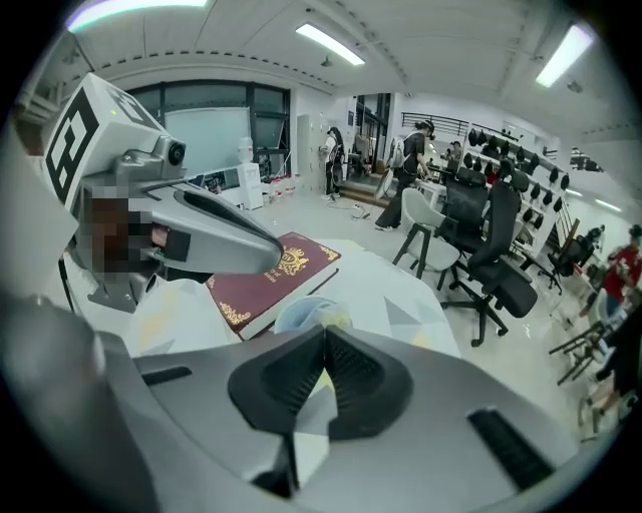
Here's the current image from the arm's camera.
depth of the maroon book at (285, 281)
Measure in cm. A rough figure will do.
23 cm.
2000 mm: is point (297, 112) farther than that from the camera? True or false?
True.
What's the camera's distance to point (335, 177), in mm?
2942 mm.
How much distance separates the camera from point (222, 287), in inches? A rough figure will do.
8 in.
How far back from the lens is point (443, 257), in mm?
859 mm.
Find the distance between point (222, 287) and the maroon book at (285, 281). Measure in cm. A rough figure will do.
10 cm.
